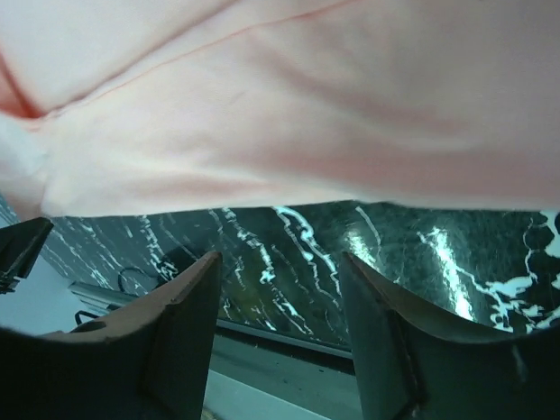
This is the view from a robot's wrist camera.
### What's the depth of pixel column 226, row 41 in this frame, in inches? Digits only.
6.0

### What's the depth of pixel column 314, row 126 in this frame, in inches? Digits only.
6.2

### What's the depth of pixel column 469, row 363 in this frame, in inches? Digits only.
1.9

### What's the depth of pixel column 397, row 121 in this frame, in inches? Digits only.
5.3

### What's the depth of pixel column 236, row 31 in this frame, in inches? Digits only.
5.8

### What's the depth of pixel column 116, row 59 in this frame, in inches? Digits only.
7.8

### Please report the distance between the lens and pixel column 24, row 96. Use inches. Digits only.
11.5

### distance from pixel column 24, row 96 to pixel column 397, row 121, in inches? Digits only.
12.0

